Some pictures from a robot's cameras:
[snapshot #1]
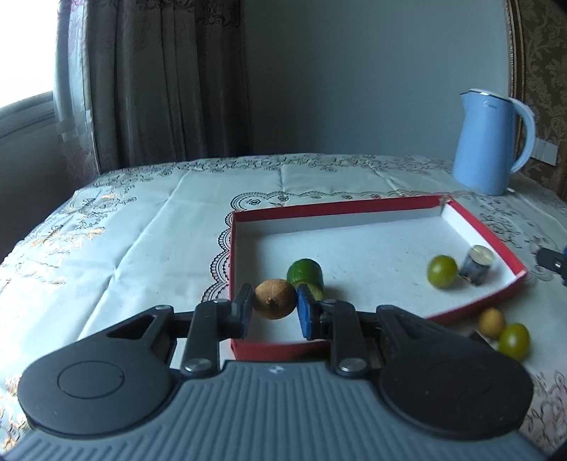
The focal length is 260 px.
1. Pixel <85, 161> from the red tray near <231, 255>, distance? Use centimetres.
67.0 centimetres
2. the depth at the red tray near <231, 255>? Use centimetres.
24.5 centimetres
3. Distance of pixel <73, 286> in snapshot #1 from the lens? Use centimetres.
24.3 centimetres
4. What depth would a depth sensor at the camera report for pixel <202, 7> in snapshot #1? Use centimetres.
84.8 centimetres
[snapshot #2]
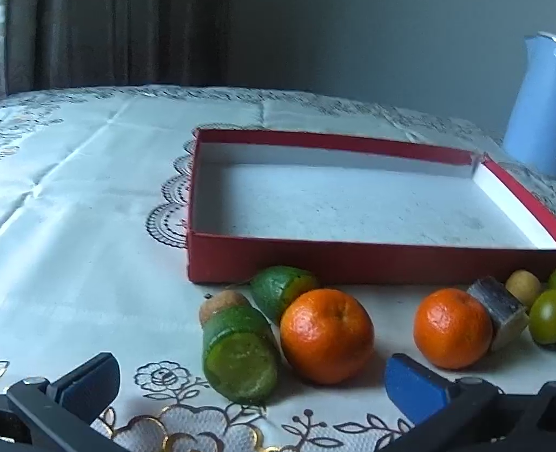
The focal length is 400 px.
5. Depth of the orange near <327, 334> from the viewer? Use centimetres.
17.0 centimetres
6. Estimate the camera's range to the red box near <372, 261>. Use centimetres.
23.8 centimetres
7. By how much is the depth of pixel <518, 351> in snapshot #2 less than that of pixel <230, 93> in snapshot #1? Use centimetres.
97.0 centimetres
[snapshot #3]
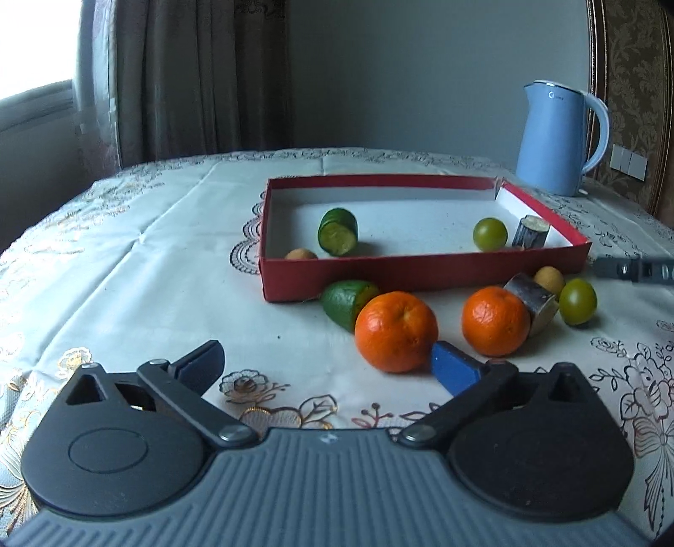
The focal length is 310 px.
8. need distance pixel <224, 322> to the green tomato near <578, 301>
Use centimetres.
25.3 centimetres
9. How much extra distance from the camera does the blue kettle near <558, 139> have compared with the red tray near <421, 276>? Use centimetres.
24.6 centimetres
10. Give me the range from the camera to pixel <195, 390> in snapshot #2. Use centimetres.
16.5 centimetres
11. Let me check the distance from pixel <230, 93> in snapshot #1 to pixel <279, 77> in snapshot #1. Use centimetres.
25.3 centimetres
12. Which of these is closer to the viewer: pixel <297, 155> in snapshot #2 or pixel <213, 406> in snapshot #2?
pixel <213, 406> in snapshot #2
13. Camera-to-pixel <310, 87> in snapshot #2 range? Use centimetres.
132.2 centimetres
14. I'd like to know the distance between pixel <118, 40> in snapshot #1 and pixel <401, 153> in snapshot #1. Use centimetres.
123.6 centimetres
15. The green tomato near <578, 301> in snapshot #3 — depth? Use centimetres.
17.7 centimetres
